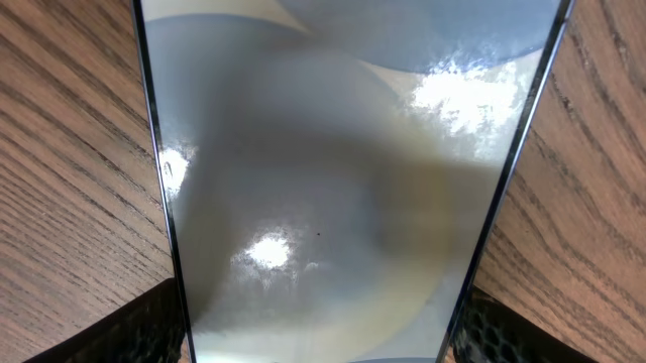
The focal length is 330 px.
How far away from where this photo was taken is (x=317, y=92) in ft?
0.219

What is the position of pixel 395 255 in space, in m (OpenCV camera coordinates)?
(0.017, 0.018, 0.081)

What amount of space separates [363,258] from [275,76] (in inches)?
1.87

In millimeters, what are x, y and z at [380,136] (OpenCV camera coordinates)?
(12, -10, 70)

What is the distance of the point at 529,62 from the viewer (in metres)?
0.063

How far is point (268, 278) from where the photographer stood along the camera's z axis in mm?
85

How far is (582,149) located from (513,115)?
22 mm

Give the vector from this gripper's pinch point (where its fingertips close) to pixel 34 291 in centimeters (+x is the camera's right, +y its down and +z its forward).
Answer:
(-8.8, 0.0, 0.5)

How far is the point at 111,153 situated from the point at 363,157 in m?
0.061

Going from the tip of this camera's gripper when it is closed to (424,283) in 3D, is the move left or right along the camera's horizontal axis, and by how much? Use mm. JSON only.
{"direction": "right", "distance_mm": 27}

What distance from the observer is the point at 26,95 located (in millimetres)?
73

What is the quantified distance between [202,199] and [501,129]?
0.223 ft

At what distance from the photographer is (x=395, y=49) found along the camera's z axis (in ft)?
0.205

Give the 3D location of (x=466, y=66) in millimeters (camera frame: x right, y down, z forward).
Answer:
(28, -23, 63)

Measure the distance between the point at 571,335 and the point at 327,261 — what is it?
8.4 centimetres

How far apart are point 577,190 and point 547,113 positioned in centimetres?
2.3

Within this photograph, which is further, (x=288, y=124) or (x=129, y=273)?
(x=129, y=273)

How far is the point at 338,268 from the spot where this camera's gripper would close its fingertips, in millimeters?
18

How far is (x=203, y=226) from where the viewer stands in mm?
80

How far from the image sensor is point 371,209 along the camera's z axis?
7.6cm

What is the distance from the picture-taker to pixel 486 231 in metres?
0.079

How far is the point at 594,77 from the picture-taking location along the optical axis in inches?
2.66

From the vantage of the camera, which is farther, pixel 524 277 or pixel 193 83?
pixel 524 277
